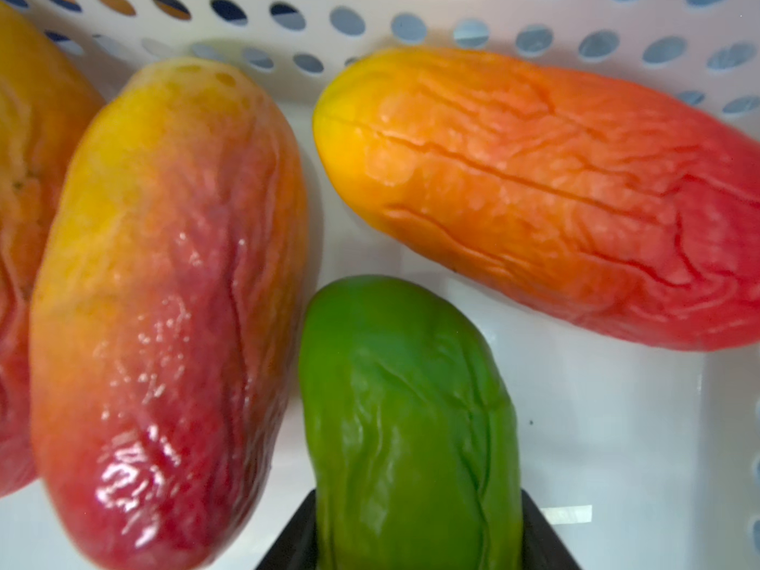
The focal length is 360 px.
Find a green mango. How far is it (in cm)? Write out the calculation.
Location: (410, 420)
Edges: (313, 462), (517, 450)
Span in pixels = sqrt((517 - 313)^2 + (462 - 450)^2) = 204 px
True span: about 4.0 cm
Depth = focal length * true span / span in pixels = 360 * 4.0 / 204 = 7.1 cm
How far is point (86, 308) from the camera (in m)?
0.073
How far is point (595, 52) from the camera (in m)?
0.080
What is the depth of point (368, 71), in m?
0.078
